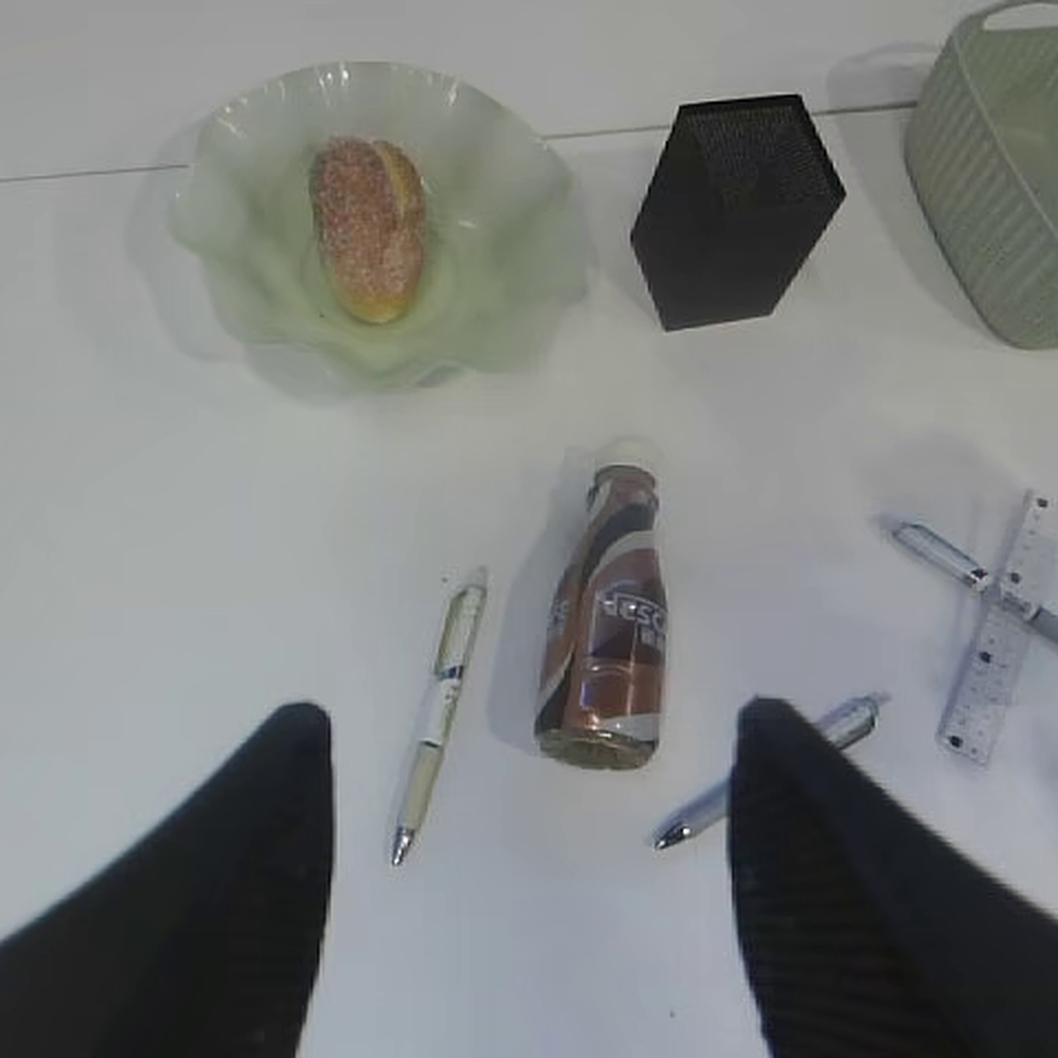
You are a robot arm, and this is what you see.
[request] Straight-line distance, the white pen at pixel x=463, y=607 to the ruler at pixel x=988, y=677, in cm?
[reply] 28.0 cm
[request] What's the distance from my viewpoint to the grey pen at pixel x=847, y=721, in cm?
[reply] 54.7 cm
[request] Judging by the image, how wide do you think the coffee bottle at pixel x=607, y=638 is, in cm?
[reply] 5.3 cm
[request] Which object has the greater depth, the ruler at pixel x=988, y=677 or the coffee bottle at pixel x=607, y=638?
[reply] the ruler
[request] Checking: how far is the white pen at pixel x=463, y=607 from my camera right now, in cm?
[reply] 54.0 cm
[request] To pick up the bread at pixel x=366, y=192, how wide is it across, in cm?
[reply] 5.6 cm
